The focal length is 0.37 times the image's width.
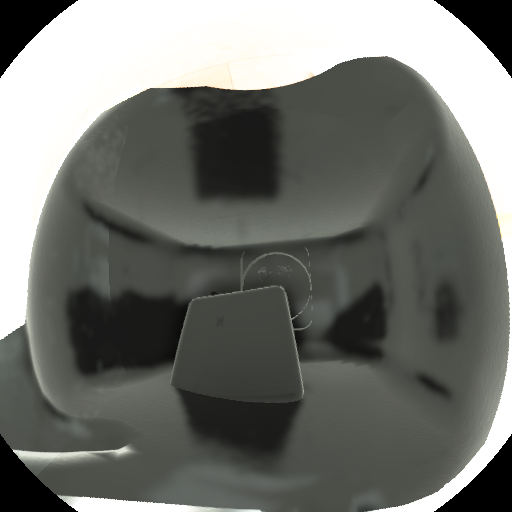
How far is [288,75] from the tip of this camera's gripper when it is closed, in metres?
0.345

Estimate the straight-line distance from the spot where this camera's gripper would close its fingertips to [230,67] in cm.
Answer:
38.8

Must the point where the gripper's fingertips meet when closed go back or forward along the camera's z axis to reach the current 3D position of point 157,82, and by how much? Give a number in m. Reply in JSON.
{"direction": "forward", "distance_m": 0.095}

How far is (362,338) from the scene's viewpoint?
0.153 ft

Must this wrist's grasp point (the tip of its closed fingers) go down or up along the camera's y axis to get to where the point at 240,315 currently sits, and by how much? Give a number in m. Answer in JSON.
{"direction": "down", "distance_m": 0.020}

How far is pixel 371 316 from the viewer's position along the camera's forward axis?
1.78 inches

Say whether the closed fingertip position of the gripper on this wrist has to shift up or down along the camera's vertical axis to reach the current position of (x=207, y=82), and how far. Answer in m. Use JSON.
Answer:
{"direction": "up", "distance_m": 0.330}

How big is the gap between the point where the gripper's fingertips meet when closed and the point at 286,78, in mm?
333

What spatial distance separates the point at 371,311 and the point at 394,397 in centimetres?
2.8

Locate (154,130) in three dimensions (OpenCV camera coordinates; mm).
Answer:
(-12, -14, 16)

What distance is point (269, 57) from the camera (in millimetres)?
233

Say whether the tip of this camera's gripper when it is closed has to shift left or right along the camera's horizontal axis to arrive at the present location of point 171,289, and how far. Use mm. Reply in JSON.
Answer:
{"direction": "left", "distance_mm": 27}

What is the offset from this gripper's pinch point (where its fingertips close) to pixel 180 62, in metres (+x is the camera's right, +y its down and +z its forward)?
(-0.180, -0.460, 0.091)

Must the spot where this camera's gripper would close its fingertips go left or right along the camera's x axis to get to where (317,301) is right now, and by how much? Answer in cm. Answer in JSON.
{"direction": "right", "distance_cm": 2.1}

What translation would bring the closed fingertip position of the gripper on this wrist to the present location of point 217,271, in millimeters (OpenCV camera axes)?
(-14, 9, -90)

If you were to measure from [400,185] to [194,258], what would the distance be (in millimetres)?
64

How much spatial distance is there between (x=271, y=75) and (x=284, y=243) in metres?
0.372

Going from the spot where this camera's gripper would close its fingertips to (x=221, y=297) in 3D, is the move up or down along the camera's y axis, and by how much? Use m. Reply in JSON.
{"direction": "down", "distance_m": 0.016}

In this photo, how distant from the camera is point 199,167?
24 mm

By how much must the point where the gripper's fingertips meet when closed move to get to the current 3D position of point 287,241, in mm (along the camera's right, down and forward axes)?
(11, -1, -97)
